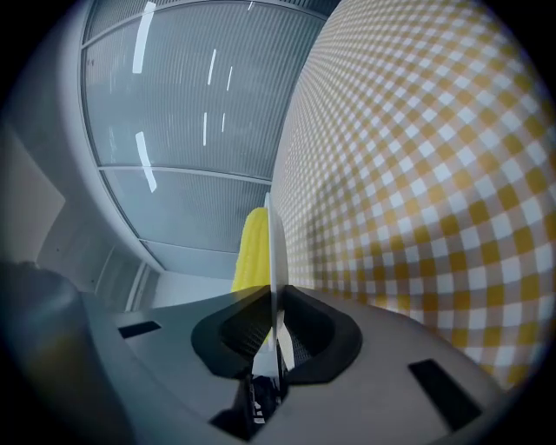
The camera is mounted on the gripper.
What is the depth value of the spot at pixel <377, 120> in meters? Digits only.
0.093
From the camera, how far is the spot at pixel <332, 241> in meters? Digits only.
0.156
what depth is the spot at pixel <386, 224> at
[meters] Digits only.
0.088
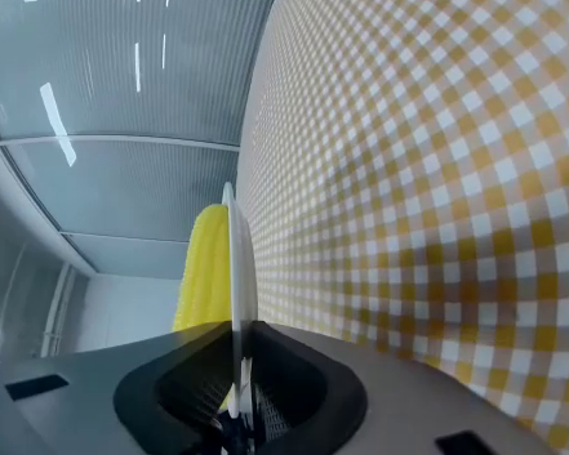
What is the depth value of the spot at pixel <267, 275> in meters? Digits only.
0.360
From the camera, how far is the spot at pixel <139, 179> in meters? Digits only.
1.018
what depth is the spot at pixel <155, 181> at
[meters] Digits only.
1.061
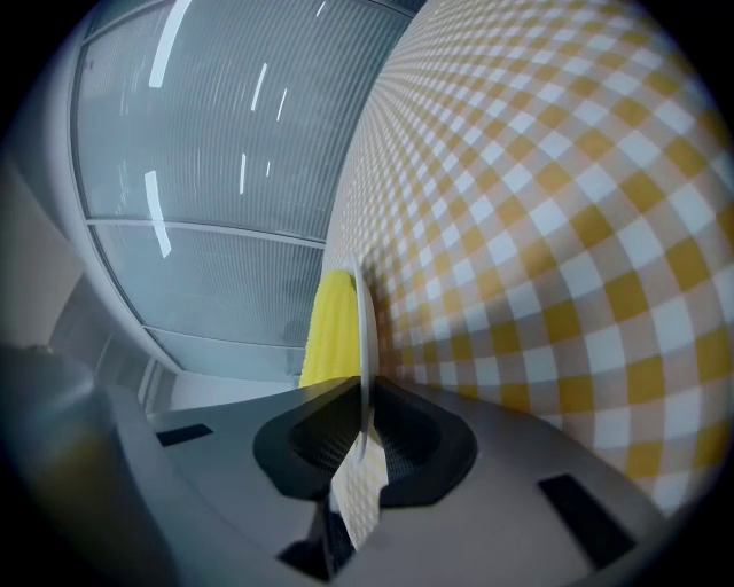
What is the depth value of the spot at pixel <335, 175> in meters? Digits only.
0.618
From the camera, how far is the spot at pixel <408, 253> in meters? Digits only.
0.111
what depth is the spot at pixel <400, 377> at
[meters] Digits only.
0.101
